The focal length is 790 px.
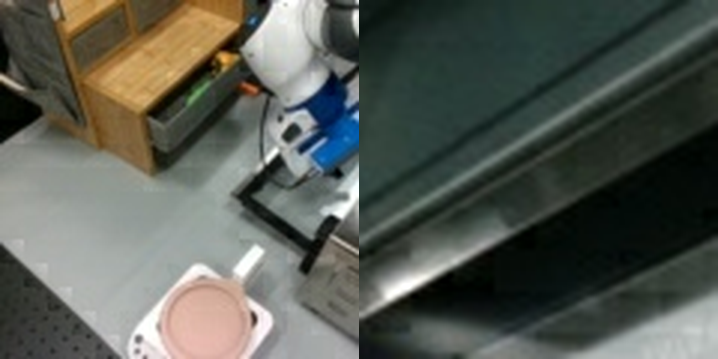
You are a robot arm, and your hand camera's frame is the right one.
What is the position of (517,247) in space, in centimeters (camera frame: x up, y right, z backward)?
(-1.3, -0.4, -15.0)

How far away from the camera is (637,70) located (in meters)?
0.135

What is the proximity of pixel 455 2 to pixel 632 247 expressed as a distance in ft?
0.203

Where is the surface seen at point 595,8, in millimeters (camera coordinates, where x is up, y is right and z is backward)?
(31, 10, -143)

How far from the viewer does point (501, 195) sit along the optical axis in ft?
0.493

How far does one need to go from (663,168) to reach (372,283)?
0.224ft

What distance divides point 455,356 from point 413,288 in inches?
0.63

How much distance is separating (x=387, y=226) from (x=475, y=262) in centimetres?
2.2

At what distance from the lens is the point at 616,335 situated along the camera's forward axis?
160mm

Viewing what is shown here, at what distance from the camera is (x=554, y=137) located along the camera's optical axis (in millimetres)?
144

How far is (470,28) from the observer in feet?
0.517

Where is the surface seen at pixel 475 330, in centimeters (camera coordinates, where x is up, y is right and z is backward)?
(-3.0, -1.2, -15.7)

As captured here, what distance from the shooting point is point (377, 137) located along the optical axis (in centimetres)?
16.9

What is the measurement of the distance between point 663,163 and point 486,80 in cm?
4.1

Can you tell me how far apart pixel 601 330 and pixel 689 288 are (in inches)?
0.86

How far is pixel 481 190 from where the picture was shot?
15.2cm

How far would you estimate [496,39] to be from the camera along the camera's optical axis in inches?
6.07

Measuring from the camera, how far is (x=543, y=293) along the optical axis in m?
0.149
